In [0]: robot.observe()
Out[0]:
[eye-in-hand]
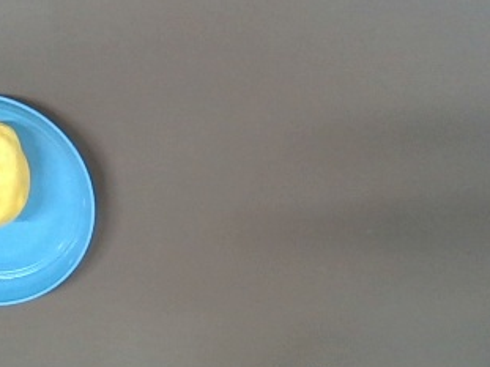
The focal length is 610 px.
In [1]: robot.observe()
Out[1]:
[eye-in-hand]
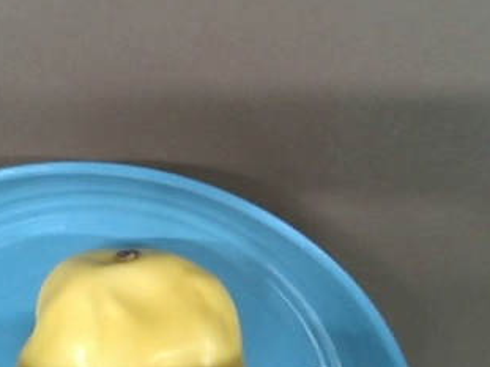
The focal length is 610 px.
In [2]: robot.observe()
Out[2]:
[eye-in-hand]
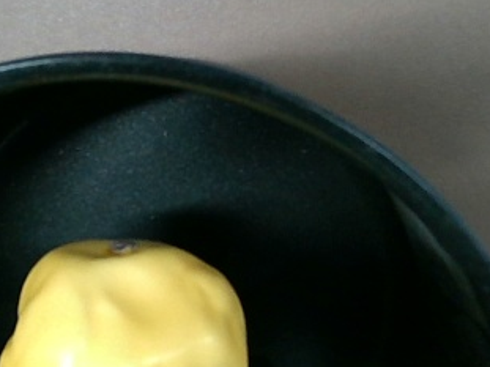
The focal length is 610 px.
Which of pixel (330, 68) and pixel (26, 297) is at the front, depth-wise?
pixel (26, 297)
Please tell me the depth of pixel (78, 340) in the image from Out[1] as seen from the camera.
roughly 145 millimetres
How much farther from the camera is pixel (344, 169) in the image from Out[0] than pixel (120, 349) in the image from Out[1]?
408 millimetres
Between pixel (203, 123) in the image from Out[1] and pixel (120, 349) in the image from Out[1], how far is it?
roughly 70 millimetres
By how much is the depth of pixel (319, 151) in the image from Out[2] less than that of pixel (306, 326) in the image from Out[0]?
412 millimetres
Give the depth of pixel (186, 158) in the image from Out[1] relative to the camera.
roughly 183 millimetres
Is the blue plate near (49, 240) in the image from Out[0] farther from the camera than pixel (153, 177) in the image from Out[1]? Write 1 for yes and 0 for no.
1
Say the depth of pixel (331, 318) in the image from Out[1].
roughly 189 millimetres
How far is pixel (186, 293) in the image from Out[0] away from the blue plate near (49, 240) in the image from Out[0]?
roughly 138 millimetres
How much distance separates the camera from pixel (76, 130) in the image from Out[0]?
roughly 520 millimetres
